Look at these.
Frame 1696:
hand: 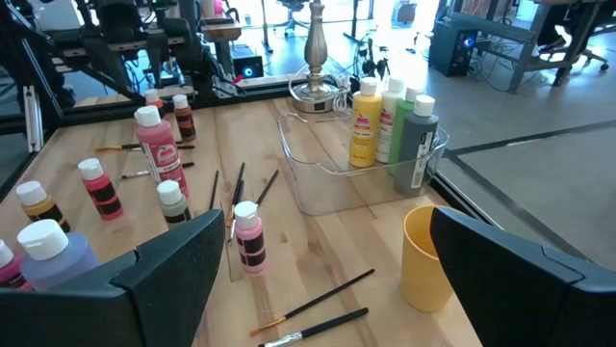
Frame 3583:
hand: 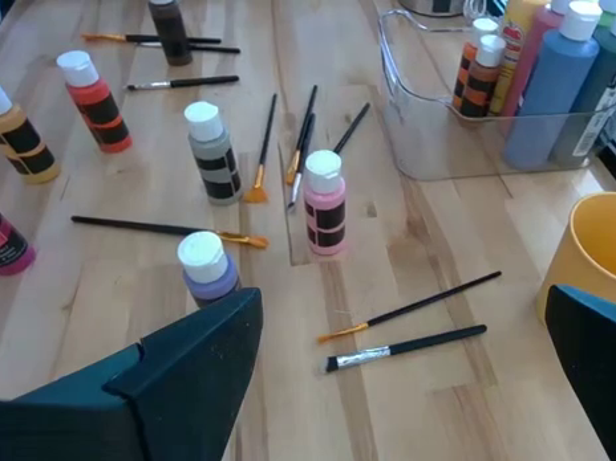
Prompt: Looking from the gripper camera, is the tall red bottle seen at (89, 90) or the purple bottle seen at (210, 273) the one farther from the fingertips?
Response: The tall red bottle.

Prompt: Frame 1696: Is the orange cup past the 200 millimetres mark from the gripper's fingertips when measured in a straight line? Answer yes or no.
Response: Yes.

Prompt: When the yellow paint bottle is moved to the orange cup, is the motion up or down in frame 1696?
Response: Down.

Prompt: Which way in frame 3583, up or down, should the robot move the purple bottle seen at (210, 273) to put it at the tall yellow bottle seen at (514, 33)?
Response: Up.

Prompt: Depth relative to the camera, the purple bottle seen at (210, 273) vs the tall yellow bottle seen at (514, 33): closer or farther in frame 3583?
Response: Closer.

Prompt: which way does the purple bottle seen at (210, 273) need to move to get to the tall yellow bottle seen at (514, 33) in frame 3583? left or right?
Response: Right.

